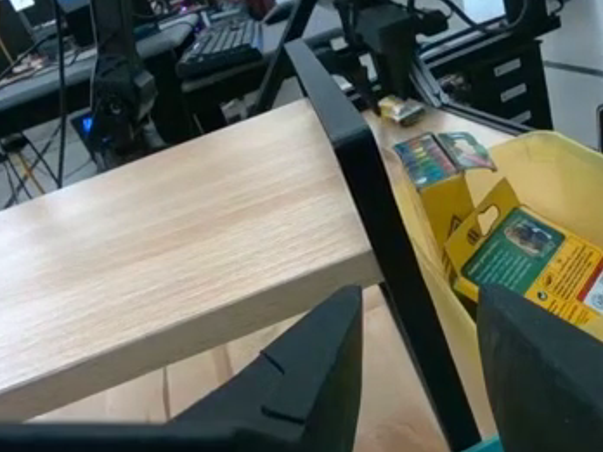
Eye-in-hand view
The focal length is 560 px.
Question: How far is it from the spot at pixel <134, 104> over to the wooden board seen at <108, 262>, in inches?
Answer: 19.2 in

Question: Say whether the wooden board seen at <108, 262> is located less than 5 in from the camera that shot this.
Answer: Nope

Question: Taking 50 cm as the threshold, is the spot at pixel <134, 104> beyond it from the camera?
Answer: Yep

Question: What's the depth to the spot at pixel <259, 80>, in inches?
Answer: 42.1 in

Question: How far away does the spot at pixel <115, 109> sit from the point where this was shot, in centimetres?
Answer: 68.4 cm

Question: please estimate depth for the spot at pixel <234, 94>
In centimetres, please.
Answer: 107.3 cm

